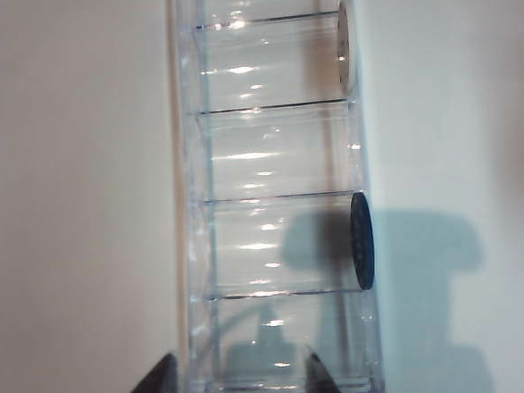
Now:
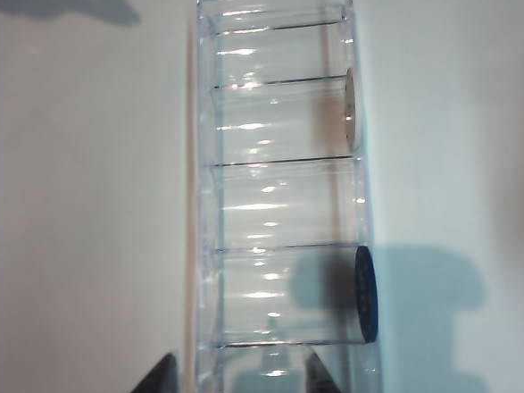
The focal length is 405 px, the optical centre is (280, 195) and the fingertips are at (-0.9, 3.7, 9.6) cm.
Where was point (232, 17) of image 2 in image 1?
out of view
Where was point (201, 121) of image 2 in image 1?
[183, 65]
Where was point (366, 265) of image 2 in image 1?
[362, 211]
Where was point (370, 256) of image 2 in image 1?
[365, 202]
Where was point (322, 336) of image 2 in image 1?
[318, 285]
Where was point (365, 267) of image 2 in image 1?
[360, 213]
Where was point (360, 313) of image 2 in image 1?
[355, 261]
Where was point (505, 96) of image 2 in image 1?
[507, 30]
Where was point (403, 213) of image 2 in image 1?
[399, 160]
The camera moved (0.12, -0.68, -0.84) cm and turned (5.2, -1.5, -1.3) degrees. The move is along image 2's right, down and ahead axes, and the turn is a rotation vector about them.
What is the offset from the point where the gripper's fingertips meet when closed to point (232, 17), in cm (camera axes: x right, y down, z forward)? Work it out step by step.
Same point in image 1: out of view, so can't triangulate
Depth by eye ~ 22.2 cm
Right of the camera = (x - centre x) * depth / focal length = (232 - 280) * 22.2 / 405 = -2.6 cm
Down from the camera = (y - centre y) * depth / focal length = (17 - 195) * 22.2 / 405 = -9.8 cm
Offset = (right, down, depth) - fingertips = (-2.6, -9.8, 22.2) - (-0.9, 3.7, 9.6) = (-1.7, -13.5, 12.6) cm
Between the fingers? no
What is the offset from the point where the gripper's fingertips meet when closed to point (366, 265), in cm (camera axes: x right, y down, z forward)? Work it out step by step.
Same point in image 1: (362, 211)
Lens distortion: small
Without the rotation = (362, 211) rotated by (-5.2, 1.5, 1.3) degrees = (373, 250)
Shift in y = 250 - 265 = -15 px
Pixels from centre = 250 - 195 = 55 px
Depth = (focal length * move down - pixels from centre * move ahead) / shift = (405 * (-0.68) - 55 * (-0.84)) / (-15) = (-275.4 - (-46.2)) / (-15) = -229.2 / (-15) = 15.3 cm
Right of the camera = (x - centre x) * depth / focal length = (366 - 280) * 15.3 / 405 = 3.2 cm
Down from the camera = (y - centre y) * depth / focal length = (265 - 195) * 15.3 / 405 = 2.6 cm
Offset = (right, down, depth) - fingertips = (3.2, 2.6, 15.3) - (-0.9, 3.7, 9.6) = (4.1, -1.1, 5.7) cm
Between the fingers? no
